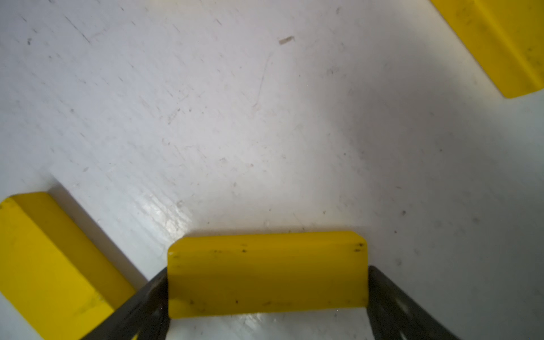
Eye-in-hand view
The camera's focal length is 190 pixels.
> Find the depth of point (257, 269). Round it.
3 inches
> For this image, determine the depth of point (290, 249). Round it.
3 inches
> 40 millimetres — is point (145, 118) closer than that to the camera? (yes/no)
no
